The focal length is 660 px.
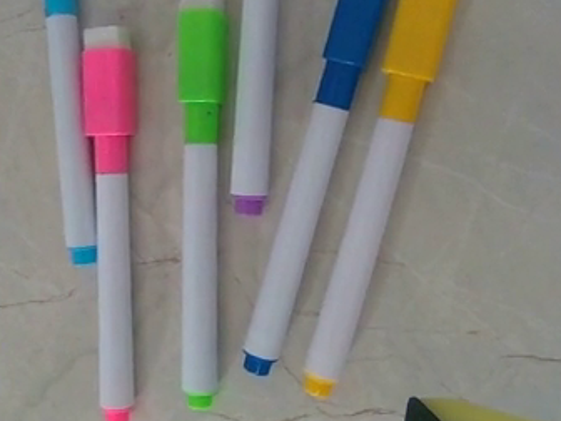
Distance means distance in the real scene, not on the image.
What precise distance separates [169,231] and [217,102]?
0.040m

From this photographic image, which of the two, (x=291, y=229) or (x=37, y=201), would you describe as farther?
(x=37, y=201)

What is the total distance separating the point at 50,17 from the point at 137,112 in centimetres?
3.7

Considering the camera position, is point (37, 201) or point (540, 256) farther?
point (37, 201)

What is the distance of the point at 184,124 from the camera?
0.597 ft

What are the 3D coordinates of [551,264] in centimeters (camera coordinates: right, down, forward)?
(6.4, 1.3, 16.8)

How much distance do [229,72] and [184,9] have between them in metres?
0.021

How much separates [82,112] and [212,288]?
0.062m

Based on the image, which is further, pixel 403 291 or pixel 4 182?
pixel 4 182

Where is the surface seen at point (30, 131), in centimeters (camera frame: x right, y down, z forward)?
(-7.7, -2.4, 19.2)

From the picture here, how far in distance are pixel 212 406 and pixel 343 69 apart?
0.099 meters

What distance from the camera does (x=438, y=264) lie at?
173 mm

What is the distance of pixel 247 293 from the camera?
7.18 inches

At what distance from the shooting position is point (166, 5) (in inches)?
7.12

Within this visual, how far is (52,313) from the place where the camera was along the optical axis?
0.195 metres

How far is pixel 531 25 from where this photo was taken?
16.4cm

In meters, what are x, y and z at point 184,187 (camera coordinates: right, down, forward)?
(-0.026, -0.006, 0.178)

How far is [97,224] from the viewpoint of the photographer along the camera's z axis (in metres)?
0.183

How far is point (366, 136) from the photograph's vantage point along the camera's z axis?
17.0cm

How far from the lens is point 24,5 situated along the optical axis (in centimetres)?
19.0

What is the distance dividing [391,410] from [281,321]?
36 millimetres
